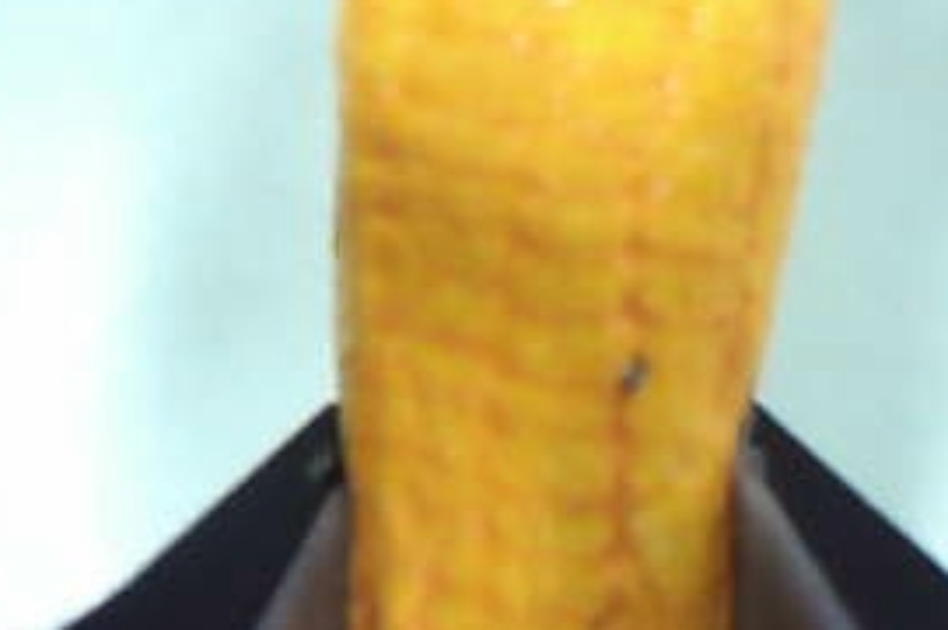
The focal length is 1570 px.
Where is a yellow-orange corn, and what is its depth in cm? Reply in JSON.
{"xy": [585, 8], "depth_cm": 10.1}
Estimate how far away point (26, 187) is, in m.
0.17
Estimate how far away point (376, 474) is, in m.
0.11
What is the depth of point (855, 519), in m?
0.11
